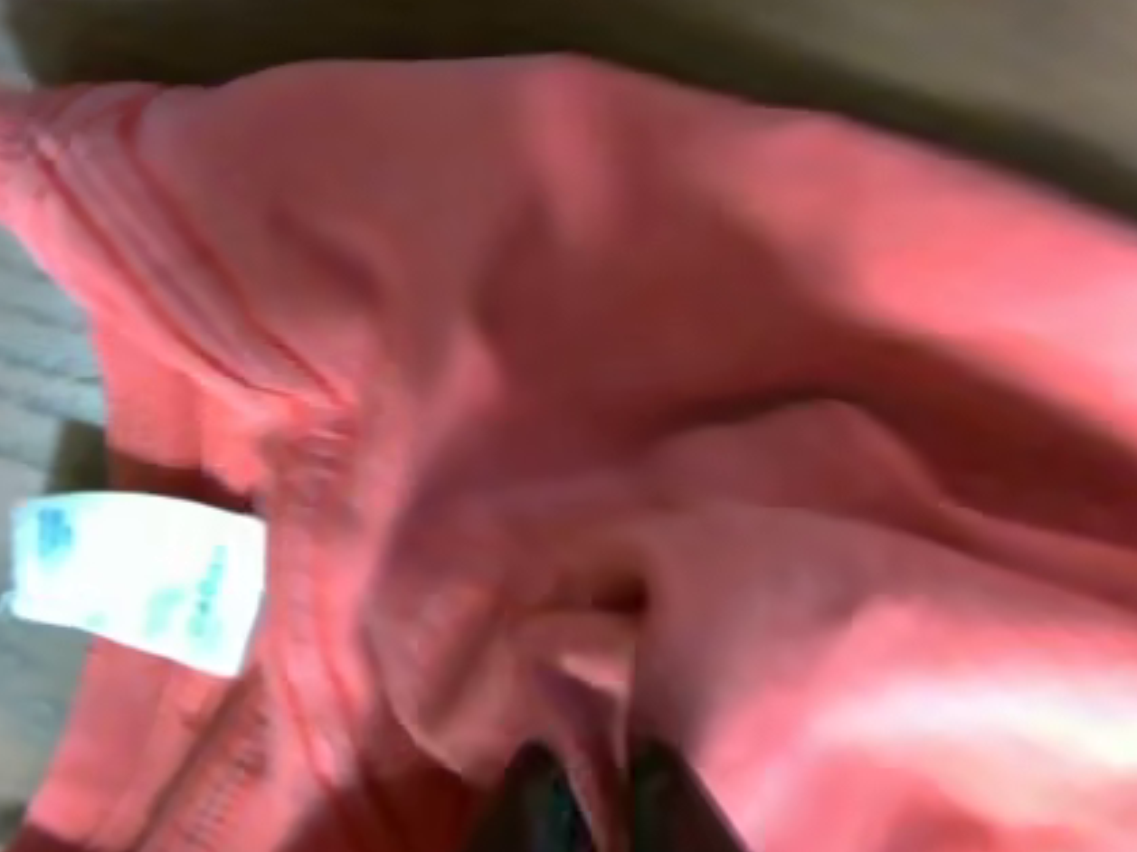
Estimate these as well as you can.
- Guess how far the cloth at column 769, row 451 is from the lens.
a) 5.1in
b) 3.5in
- a) 5.1in
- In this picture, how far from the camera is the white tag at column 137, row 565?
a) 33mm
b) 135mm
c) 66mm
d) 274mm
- b) 135mm
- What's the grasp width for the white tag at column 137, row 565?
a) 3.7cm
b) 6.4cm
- a) 3.7cm
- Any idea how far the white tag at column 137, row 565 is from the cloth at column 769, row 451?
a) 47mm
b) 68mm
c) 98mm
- c) 98mm
